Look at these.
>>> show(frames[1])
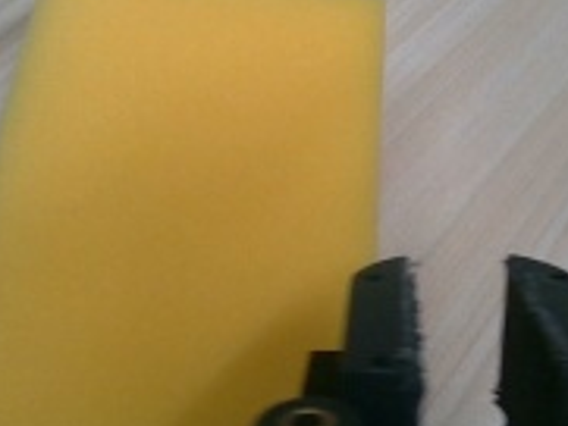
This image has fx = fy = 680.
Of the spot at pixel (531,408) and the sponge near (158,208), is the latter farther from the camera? Yes
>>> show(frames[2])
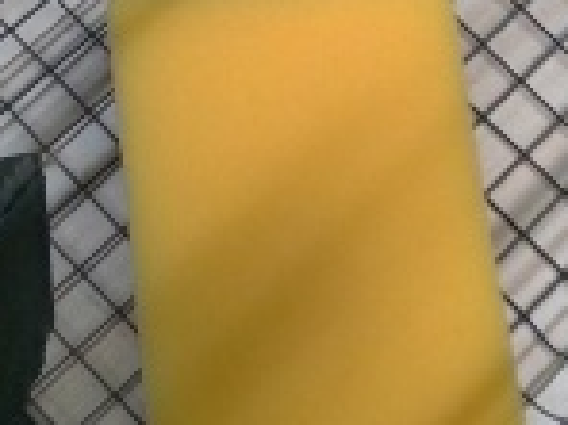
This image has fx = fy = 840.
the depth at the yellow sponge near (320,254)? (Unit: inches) 6 inches
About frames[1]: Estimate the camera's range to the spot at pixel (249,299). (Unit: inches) 5 inches
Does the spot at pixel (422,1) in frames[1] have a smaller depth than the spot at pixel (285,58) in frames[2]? No
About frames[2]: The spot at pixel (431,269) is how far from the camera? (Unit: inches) 6 inches
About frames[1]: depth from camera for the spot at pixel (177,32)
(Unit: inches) 6 inches
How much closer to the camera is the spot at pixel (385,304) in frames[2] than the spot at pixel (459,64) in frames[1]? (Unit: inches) 1 inch
